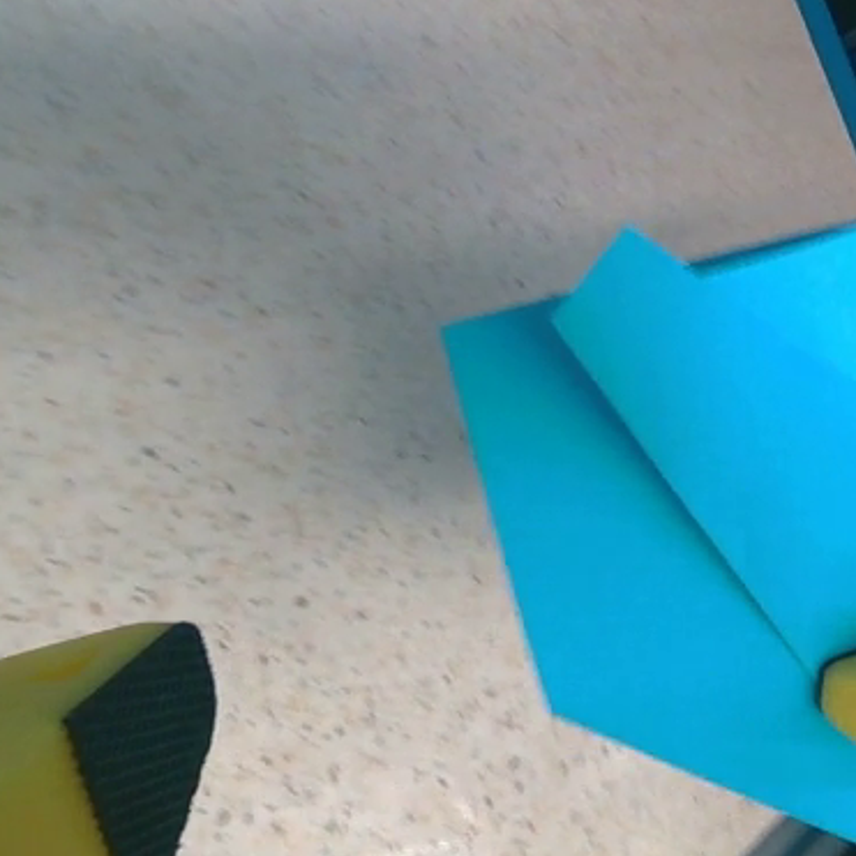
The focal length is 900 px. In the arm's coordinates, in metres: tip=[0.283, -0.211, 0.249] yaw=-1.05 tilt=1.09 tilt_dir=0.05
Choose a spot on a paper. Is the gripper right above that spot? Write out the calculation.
Paper: pixel (656, 644)
Where the gripper would land: (35, 718)
Error right in the picture ~ 0.092 m
Error up in the picture ~ 0.016 m
Picture right, in the arm's axes = (cos(yaw), sin(yaw)) = (cos(-1.05), sin(-1.05)) = (0.498, -0.867)
Picture up, in the arm's axes = (-sin(yaw), cos(yaw)) = (0.867, 0.498)
Move = error right * picture right + error up * picture up = 0.092 * (0.498, -0.867) + 0.016 * (0.867, 0.498) = (0.060, -0.072) m
New position = tip + move = (0.283, -0.211) + (0.060, -0.072) = (0.343, -0.283) m
Distance to move = sqrt(0.060**2 + (-0.072)**2) = 0.094 m
Lined up (within 0.02 m)? 0.094 >= 0.02, so no
